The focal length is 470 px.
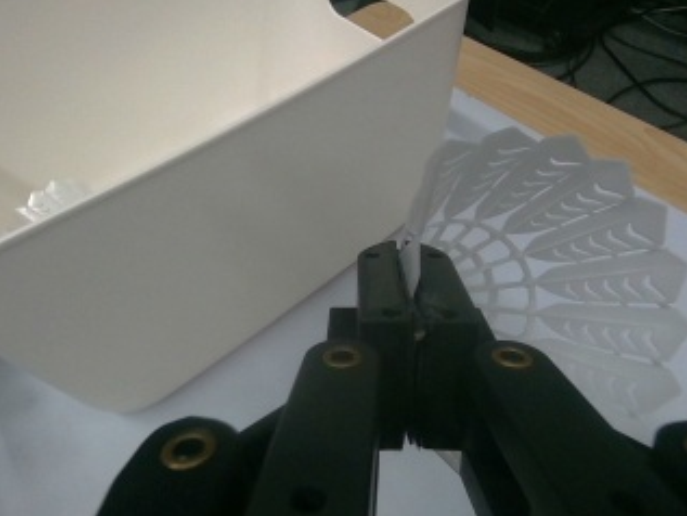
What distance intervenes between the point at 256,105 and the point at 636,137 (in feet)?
1.021

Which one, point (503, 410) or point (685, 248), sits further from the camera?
point (685, 248)

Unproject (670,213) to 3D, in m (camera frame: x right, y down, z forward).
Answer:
(0.219, -0.030, 0.309)

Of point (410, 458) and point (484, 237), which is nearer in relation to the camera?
point (484, 237)

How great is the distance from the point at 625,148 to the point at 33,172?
17.02 inches

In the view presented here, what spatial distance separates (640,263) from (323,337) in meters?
0.169

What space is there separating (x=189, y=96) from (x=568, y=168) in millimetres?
279

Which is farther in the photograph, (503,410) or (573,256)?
(573,256)

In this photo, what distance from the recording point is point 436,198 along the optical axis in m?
0.161

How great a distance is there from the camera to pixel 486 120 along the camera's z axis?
37.3 cm

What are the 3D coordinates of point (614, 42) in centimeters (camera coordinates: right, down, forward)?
(90.0, -71.7, 153.5)

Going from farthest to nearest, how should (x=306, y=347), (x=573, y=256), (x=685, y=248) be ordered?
1. (x=685, y=248)
2. (x=306, y=347)
3. (x=573, y=256)

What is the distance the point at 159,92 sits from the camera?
0.322 m

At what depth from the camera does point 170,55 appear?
1.022 ft

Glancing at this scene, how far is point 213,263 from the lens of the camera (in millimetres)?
194

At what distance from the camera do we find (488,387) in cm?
6.6

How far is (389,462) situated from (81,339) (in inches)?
5.81

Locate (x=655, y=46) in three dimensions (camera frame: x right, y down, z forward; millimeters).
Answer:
(1019, -690, 1504)

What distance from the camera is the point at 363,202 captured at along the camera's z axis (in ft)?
0.807

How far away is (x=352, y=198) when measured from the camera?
234 millimetres

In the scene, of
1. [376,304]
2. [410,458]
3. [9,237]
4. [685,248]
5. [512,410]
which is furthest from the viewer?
[685,248]

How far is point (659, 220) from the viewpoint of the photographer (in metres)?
0.133

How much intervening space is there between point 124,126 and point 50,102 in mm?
46
